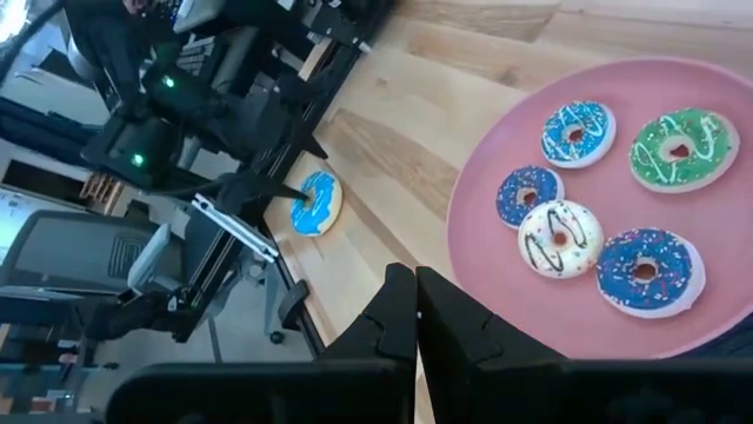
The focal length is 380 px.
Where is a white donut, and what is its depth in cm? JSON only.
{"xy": [560, 236], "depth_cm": 24.1}
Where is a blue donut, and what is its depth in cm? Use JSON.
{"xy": [534, 180], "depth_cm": 27.5}
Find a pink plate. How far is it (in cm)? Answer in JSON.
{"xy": [647, 87], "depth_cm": 24.3}
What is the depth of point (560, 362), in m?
0.04
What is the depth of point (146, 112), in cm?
37.1
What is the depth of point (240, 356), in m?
2.15
